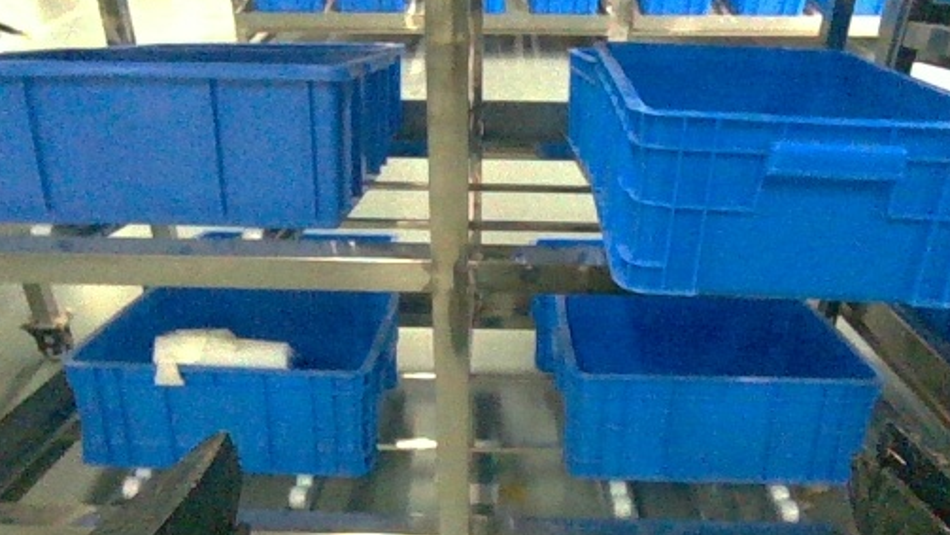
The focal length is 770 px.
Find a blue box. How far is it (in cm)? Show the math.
Position in the image: (741, 392)
Endpoints: (557, 386), (876, 394)
Size in the image = √((876 − 557)² + (394 − 386)²) = 319 px
Actual size ≈ 42.1 cm
Depth = focal length × actual size ÷ size in the image = 770 × 42.1 ÷ 319 = 101.6 cm
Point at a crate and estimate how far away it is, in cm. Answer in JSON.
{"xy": [758, 171], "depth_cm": 61.7}
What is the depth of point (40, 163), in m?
0.806
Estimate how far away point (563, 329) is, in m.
1.165
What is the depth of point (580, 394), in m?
1.030
